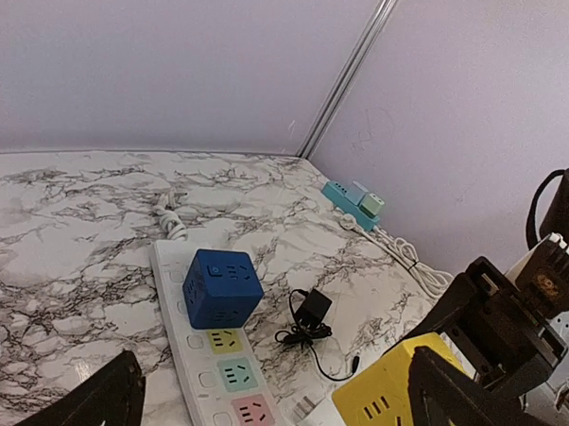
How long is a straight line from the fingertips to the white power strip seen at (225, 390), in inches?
8.1 inches
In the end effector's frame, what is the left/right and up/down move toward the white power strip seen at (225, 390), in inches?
1.8 inches to the left and 6.9 inches down
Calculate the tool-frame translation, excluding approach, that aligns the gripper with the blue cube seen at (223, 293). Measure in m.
0.046 meters to the left and 0.102 meters down
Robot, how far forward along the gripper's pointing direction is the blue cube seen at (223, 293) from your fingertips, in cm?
15.9 centimeters
